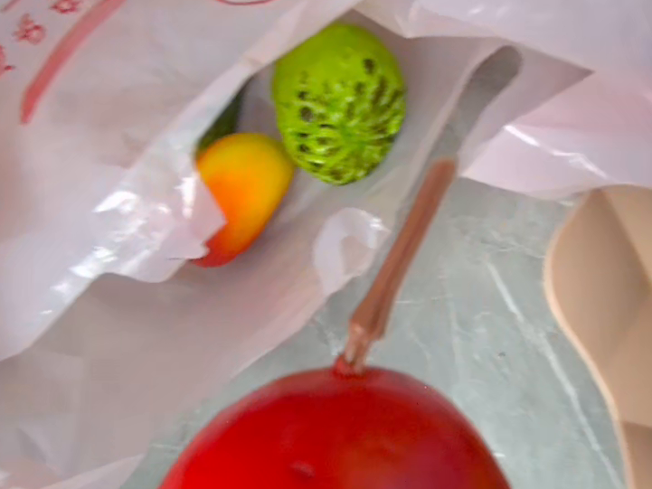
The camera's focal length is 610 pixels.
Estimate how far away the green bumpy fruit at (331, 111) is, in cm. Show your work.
Real span ≈ 6.4 cm
Opposite edges: (283, 143), (398, 67)
Span in the image = √((398 - 283)² + (143 - 67)²) = 138 px
Distance from the camera = focal length × real span / span in the image = 610 × 6.4 / 138 = 28.3 cm
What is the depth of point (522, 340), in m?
0.30
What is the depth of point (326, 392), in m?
0.07
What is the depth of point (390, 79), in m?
0.29
